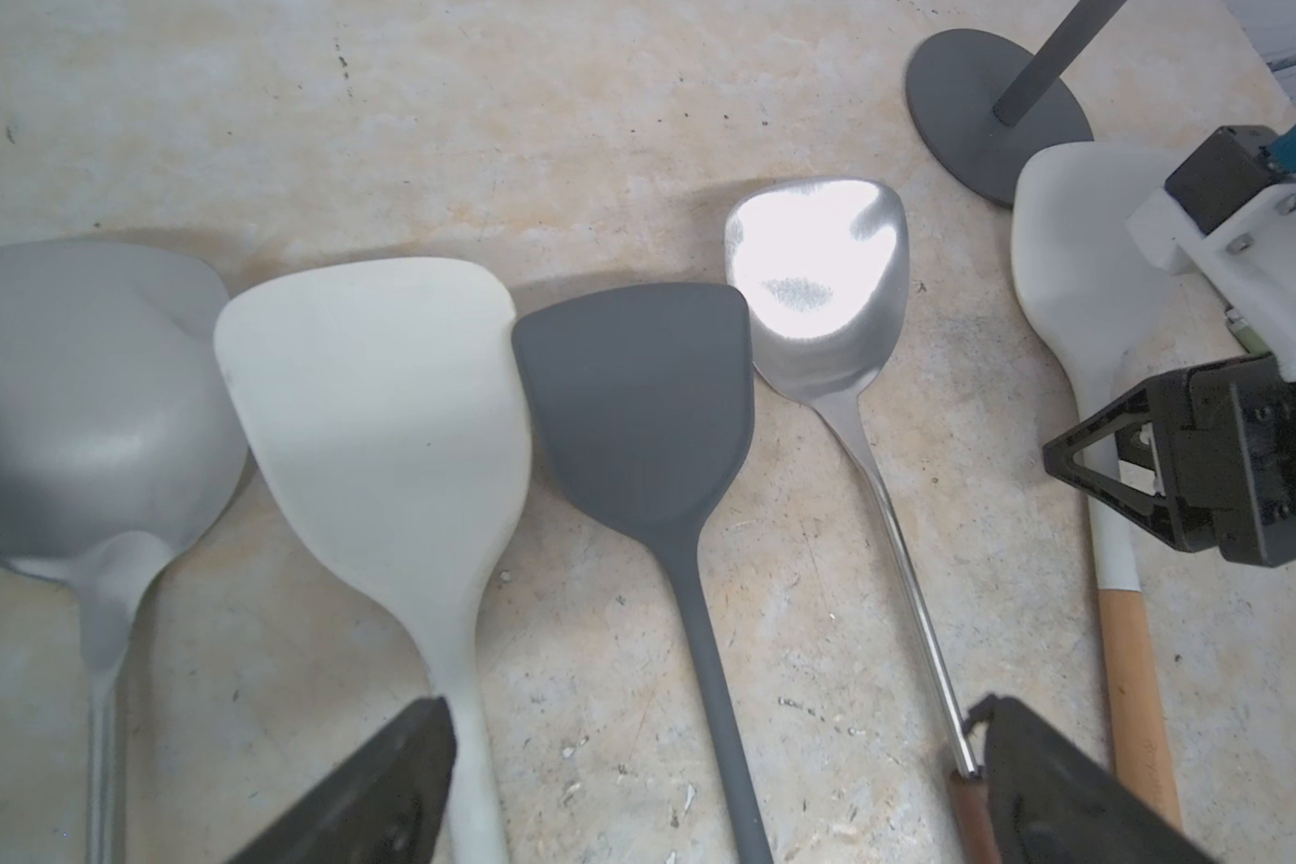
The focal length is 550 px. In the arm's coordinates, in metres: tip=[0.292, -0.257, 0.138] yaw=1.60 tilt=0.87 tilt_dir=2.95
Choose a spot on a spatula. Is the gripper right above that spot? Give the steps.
Spatula: pixel (634, 361)
Going straight down, the gripper lands at: (617, 671)
Error right in the picture ≈ -0.004 m
Error up in the picture ≈ 0.102 m
Picture right, in the arm's axes = (cos(yaw), sin(yaw)) = (cos(1.60), sin(1.60)) = (-0.029, 1.000)
Picture up, in the arm's axes = (-sin(yaw), cos(yaw)) = (-1.000, -0.029)
Move = error right * picture right + error up * picture up = -0.004 * (-0.029, 1.000) + 0.102 * (-1.000, -0.029) = (-0.102, -0.007) m
Target = tip + move = (0.292, -0.257) + (-0.102, -0.007) = (0.190, -0.264) m
Length of the move = sqrt((-0.102)^2 + (-0.007)^2) = 0.102 m
Lined up (within 0.02 m)? 0.102 >= 0.02, so no
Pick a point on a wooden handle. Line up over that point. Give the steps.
Wooden handle: pixel (1144, 764)
Going straight down, the gripper lands at: (617, 671)
Error right in the picture ≈ 0.227 m
Error up in the picture ≈ -0.038 m
Picture right, in the arm's axes = (cos(yaw), sin(yaw)) = (cos(1.60), sin(1.60)) = (-0.029, 1.000)
Picture up, in the arm's axes = (-sin(yaw), cos(yaw)) = (-1.000, -0.029)
Move = error right * picture right + error up * picture up = 0.227 * (-0.029, 1.000) + (-0.038) * (-1.000, -0.029) = (0.031, 0.228) m
Target = tip + move = (0.292, -0.257) + (0.031, 0.228) = (0.323, -0.029) m
Length of the move = sqrt(0.031^2 + 0.228^2) = 0.230 m
Lined up before moving (within 0.02 m)? 0.230 >= 0.02, so no
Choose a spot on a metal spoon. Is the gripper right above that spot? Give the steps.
Metal spoon: pixel (71, 435)
Going straight down, the gripper lands at: (617, 671)
Error right in the picture ≈ -0.176 m
Error up in the picture ≈ 0.067 m
Picture right, in the arm's axes = (cos(yaw), sin(yaw)) = (cos(1.60), sin(1.60)) = (-0.029, 1.000)
Picture up, in the arm's axes = (-sin(yaw), cos(yaw)) = (-1.000, -0.029)
Move = error right * picture right + error up * picture up = -0.176 * (-0.029, 1.000) + 0.067 * (-1.000, -0.029) = (-0.062, -0.178) m
Target = tip + move = (0.292, -0.257) + (-0.062, -0.178) = (0.230, -0.435) m
Length of the move = sqrt((-0.062)^2 + (-0.178)^2) = 0.188 m
Lined up (within 0.02 m)? 0.188 >= 0.02, so no
